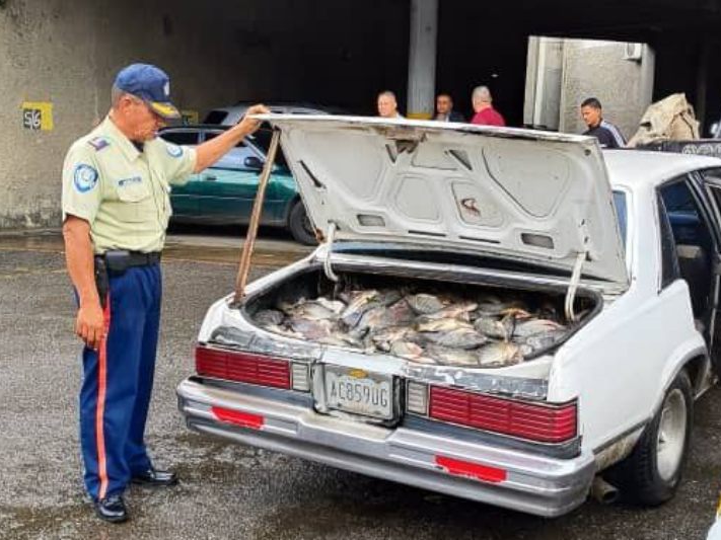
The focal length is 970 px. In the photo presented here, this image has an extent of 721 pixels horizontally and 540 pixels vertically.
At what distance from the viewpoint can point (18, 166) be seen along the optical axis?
13237mm

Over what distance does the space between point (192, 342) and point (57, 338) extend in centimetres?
96

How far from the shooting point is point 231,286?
9069mm

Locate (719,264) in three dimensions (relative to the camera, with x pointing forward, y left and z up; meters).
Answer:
(4.77, -1.76, 0.02)

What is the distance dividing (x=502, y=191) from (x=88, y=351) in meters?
1.80

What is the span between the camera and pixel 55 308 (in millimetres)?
7930

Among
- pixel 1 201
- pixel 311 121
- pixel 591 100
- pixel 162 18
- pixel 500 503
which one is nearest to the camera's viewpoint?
pixel 500 503

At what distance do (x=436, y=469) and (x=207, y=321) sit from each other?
1235 millimetres

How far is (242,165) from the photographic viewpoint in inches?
491

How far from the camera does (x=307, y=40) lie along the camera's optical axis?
19196 millimetres

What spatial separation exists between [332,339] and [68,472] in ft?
4.72

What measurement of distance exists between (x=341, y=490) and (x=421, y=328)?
32.6 inches

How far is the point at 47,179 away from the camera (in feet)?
44.8

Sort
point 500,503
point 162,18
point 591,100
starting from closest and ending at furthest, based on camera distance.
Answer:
point 500,503 → point 591,100 → point 162,18

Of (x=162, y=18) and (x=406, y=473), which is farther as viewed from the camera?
(x=162, y=18)

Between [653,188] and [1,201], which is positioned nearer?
[653,188]

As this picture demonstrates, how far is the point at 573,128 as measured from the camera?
27.1 meters

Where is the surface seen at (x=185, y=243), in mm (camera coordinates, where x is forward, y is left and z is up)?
(12178, 2200, 331)

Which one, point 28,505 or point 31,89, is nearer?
point 28,505

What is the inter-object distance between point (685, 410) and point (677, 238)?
0.95 m

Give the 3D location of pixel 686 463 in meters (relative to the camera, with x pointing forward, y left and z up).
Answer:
(4.46, -1.49, -0.89)

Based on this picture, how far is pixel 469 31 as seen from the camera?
24.2 m

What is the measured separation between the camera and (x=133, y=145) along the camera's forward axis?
3919mm
